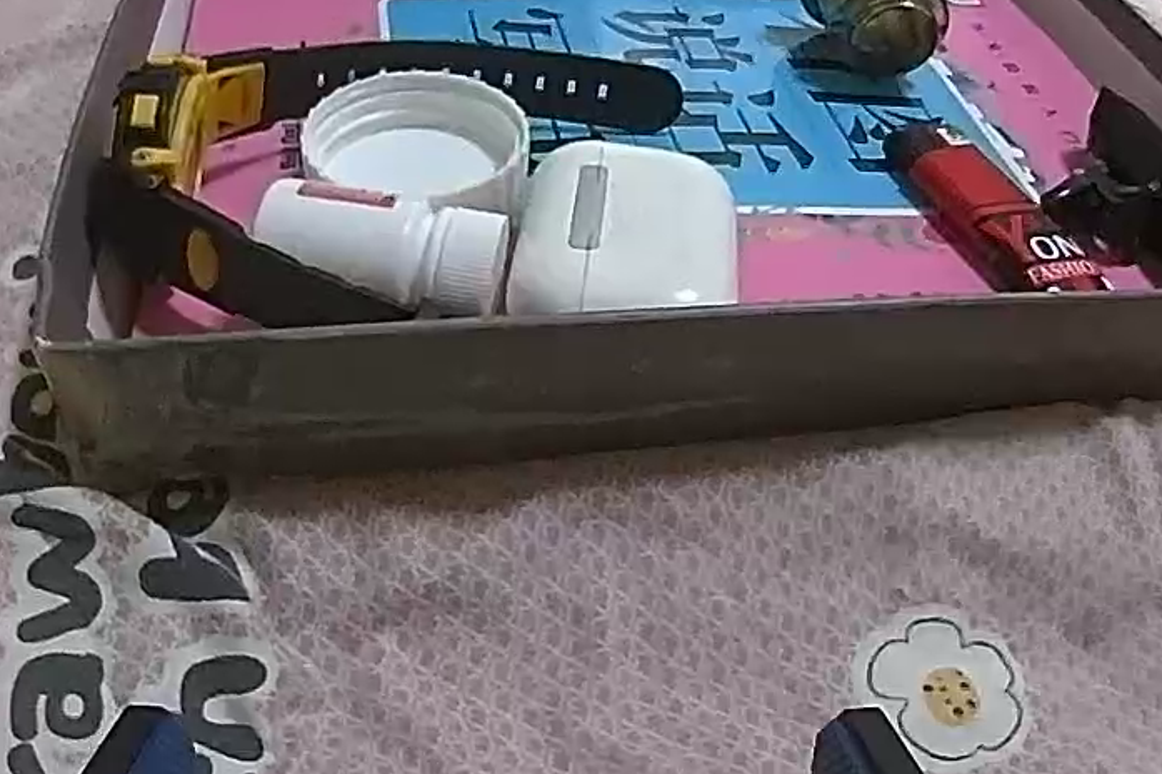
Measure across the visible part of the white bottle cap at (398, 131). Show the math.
Physical span: about 5.0 cm
Opposite edges: (307, 115), (527, 154)
Apparent span = sqrt((527 - 307)^2 + (154 - 115)^2) = 223 px
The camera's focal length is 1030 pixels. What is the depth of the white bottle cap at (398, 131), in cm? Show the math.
Depth = focal length * physical span / apparent span = 1030 * 5.0 / 223 = 23.1 cm
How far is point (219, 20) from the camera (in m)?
0.28
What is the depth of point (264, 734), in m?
0.16
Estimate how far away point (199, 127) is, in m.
0.21
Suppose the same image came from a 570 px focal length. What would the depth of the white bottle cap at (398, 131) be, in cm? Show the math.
Depth = focal length * physical span / apparent span = 570 * 5.0 / 223 = 12.8 cm
